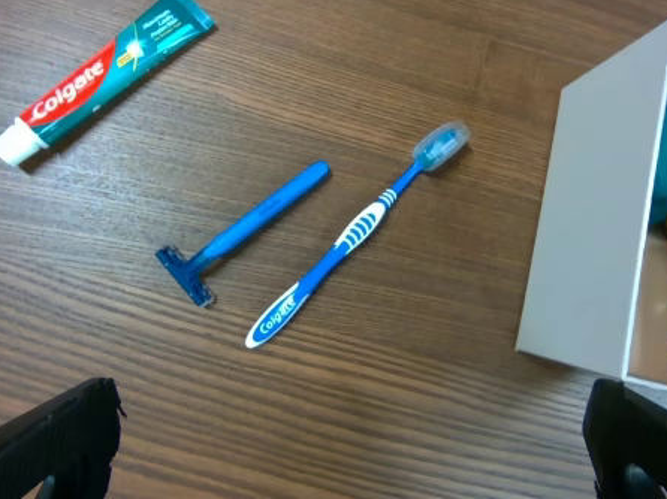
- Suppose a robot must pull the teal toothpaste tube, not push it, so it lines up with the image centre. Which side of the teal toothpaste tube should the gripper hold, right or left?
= right
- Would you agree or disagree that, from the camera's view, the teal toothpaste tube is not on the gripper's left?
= disagree
